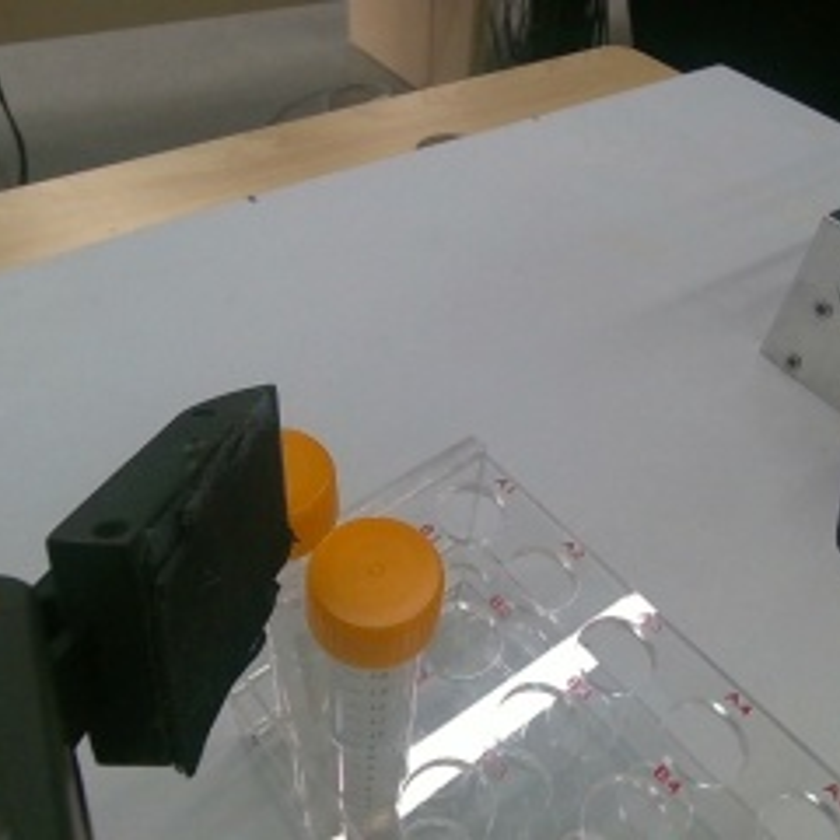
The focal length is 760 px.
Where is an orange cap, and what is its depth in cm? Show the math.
Location: (376, 575)
Endpoints: (374, 519), (374, 666)
Size in pixels = 666 - 519 = 147 px
Actual size: about 2.2 cm
Distance from the camera = focal length * actual size / size in pixels = 760 * 2.2 / 147 = 11.4 cm
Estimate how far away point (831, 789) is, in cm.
14.9
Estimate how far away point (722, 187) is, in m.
0.455
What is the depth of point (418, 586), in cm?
11.2
